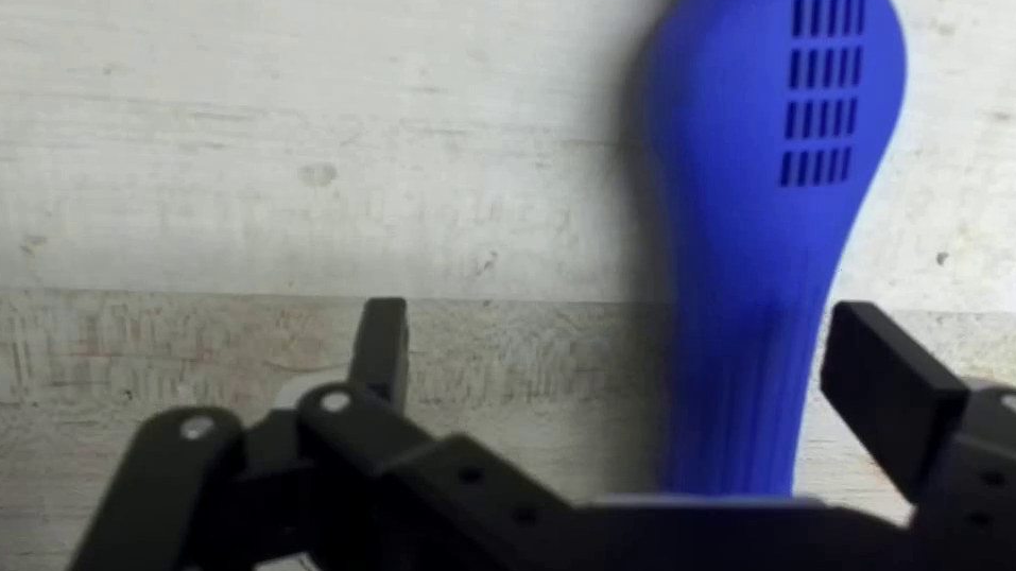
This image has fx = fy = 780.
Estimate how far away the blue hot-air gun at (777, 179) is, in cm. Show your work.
True size: about 4.6 cm
Endpoints: (659, 179), (871, 179)
Size in the image = 871 - 659 = 212 px
Distance from the camera = focal length * true size / size in the image = 780 * 4.6 / 212 = 16.9 cm
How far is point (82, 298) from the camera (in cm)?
18.6
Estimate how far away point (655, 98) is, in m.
0.174
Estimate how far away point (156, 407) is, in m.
0.199
